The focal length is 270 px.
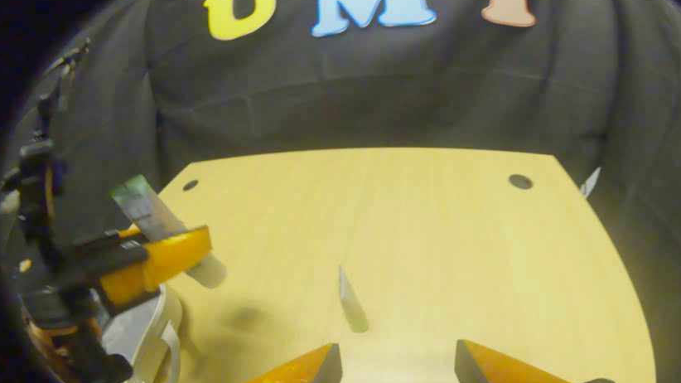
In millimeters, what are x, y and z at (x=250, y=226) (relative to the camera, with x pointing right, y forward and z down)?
(-156, 452, 62)

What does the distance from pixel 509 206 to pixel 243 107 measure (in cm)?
81.4

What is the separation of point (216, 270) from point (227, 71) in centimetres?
79.2

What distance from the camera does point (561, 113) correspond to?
56.4 centimetres

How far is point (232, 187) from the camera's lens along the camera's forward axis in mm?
599

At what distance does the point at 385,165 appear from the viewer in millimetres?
559

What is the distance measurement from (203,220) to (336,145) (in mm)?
469

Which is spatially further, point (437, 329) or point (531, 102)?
point (531, 102)

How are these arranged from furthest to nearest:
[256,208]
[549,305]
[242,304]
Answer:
[256,208], [242,304], [549,305]

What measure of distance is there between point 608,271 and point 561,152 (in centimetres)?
54.8

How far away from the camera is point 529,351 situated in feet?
0.62

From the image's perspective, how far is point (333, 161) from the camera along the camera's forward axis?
611mm

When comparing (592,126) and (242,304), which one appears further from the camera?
(592,126)

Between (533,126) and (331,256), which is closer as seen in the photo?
(331,256)

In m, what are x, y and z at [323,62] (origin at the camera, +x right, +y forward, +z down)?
(-0.061, 0.683, -0.409)

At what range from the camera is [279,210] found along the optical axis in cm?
47.6

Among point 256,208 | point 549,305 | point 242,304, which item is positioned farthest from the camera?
point 256,208

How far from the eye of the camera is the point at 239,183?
0.61 m

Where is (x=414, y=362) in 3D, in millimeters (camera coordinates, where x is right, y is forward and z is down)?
(70, 216, 193)

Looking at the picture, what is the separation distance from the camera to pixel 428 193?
450 millimetres

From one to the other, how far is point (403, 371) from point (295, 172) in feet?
1.60

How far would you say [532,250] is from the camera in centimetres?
30.4

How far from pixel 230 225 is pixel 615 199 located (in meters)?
1.01
